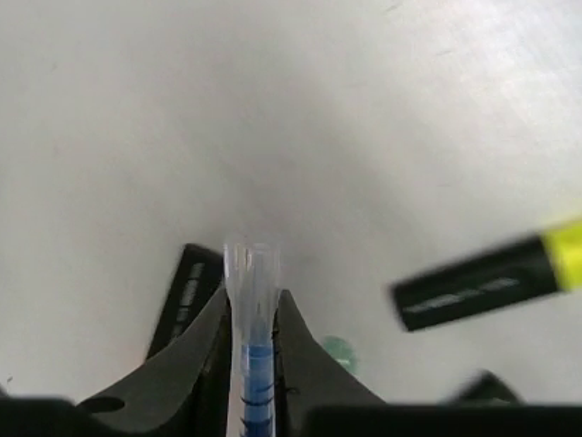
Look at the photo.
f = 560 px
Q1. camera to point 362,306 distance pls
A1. 27.2 cm

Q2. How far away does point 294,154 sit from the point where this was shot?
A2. 26.2 cm

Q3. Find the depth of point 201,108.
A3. 26.6 cm

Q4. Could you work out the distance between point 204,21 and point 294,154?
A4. 7.4 cm

